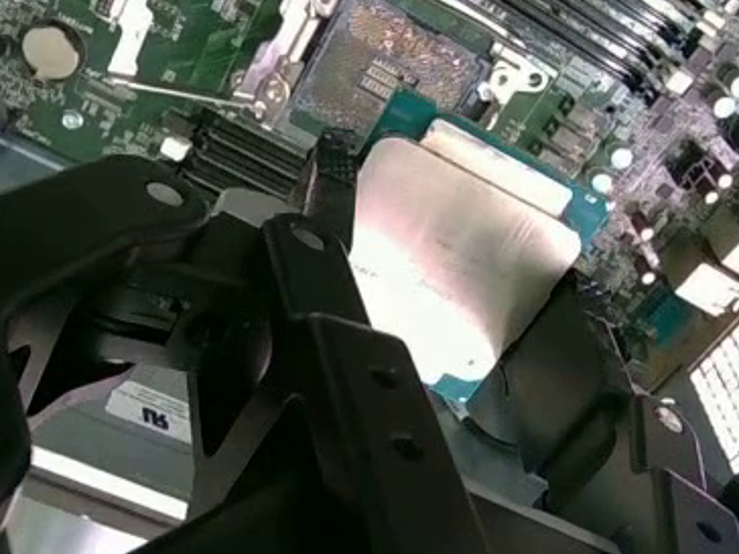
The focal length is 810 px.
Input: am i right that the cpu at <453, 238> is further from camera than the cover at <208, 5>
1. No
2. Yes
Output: 1
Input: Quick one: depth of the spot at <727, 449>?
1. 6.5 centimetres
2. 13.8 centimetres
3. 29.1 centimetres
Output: 3
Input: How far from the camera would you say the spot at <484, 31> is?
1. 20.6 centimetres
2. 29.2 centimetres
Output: 2
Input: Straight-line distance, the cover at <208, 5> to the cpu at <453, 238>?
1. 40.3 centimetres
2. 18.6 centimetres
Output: 2
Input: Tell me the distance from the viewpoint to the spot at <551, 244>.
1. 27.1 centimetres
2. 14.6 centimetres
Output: 2
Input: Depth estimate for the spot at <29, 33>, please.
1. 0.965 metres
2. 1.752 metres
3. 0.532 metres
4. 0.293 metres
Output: 4
